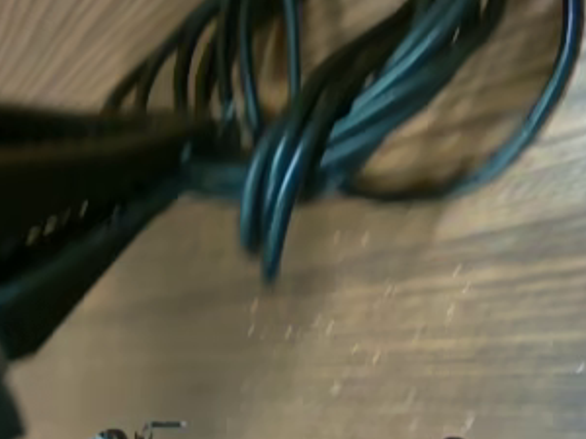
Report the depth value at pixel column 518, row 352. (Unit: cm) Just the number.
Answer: 19.1
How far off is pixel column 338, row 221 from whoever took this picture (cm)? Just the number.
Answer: 22.8
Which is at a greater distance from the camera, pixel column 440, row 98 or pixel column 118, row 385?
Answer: pixel column 118, row 385
